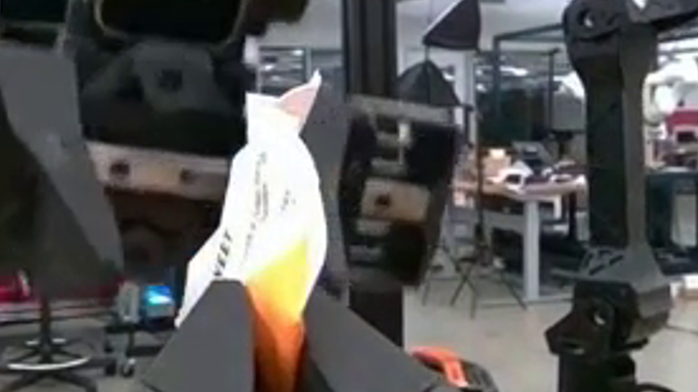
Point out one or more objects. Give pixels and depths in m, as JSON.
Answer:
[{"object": "orange-and-white sachet", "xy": [266, 226], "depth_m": 0.105}]

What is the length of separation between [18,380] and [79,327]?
0.458 meters

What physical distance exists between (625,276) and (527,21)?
5.089m

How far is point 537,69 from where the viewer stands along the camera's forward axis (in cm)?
551.2

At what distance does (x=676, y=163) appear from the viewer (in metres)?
5.627

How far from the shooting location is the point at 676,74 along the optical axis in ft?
18.255

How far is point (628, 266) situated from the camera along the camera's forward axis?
77.0 cm

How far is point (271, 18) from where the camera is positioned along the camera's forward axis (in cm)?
24.8

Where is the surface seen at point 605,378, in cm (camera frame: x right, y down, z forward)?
(22.6, 16.5, 80.0)

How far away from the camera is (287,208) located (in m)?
0.104

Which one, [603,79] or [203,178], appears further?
[603,79]

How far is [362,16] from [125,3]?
1.451 feet

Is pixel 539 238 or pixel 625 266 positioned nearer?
pixel 625 266

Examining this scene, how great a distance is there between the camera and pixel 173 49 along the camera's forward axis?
0.779 feet

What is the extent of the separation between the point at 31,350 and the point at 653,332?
3165 millimetres

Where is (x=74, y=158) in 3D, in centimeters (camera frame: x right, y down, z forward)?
(-6.0, -0.8, 17.3)

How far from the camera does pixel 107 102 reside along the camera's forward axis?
0.729 ft

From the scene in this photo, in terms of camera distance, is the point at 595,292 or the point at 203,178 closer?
the point at 203,178
